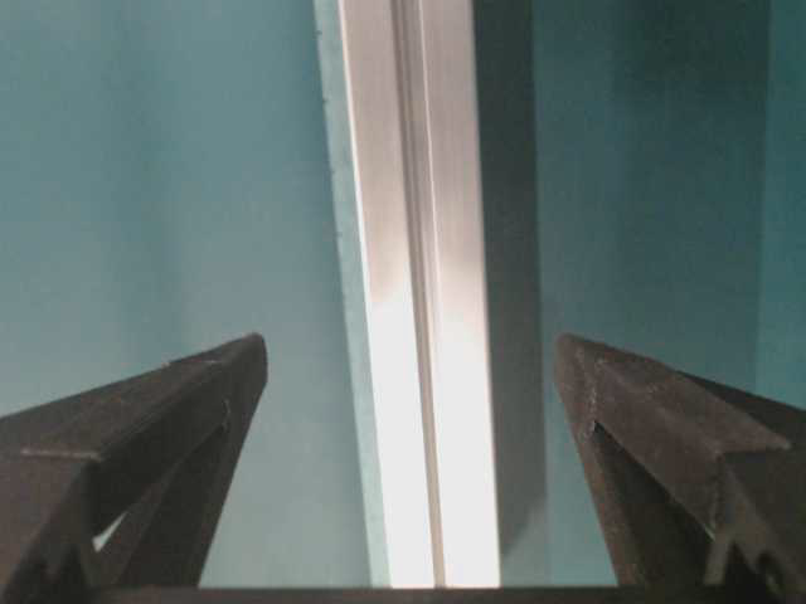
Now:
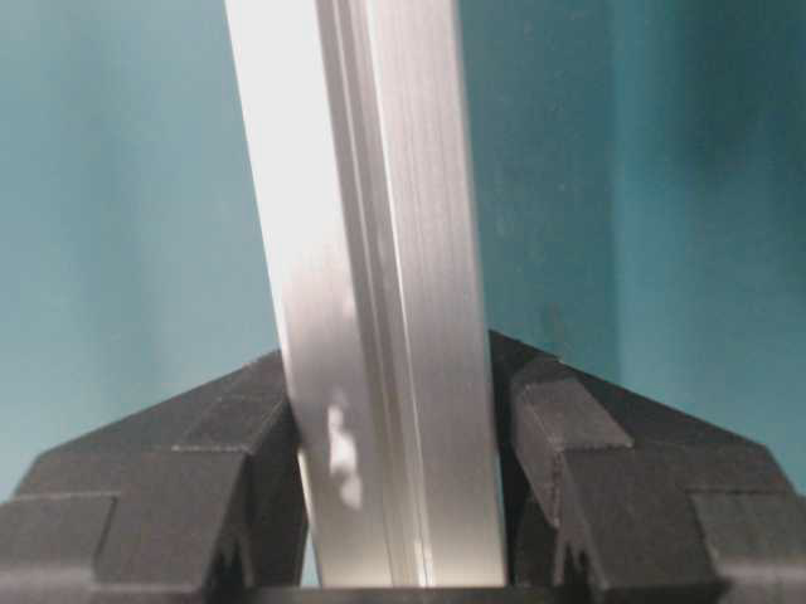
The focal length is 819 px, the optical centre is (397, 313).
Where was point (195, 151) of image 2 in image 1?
[236, 173]
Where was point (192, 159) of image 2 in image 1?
[233, 180]
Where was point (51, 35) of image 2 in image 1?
[106, 64]
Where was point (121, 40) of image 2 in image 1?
[171, 71]
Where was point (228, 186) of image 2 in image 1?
[265, 206]
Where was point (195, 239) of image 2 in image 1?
[233, 253]
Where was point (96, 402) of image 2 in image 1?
hidden
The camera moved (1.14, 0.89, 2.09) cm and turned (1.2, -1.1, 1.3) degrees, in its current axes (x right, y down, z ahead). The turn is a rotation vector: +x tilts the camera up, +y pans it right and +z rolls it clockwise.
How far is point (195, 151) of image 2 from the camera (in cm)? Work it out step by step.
Same point in image 1: (236, 173)
Lens distortion: small
With the camera's turn undone = (236, 173) rotated by (-1.2, 1.1, -1.3) degrees = (250, 195)
Parallax in x = 250 - 195 = 55 px
Pixels from centre = 250 - 397 = -147 px
Depth = (focal length * move right - pixels from centre * move ahead) / parallax = (819 * 1.14 - (-147) * 2.09) / 55 = (933.66 - (-307.23)) / 55 = 1240.89 / 55 = 22.6 cm
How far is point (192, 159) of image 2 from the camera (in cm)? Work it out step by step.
Same point in image 1: (233, 180)
Lens distortion: small
With the camera's turn undone = (233, 180) rotated by (-1.2, 1.1, -1.3) degrees = (247, 202)
Parallax in x = 247 - 192 = 55 px
Pixels from centre = 247 - 397 = -150 px
Depth = (focal length * move right - pixels from centre * move ahead) / parallax = (819 * 1.14 - (-150) * 2.09) / 55 = (933.66 - (-313.5)) / 55 = 1247.16 / 55 = 22.7 cm
